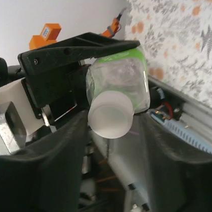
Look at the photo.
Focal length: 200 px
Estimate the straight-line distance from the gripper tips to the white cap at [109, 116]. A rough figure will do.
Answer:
I estimate 14 mm.
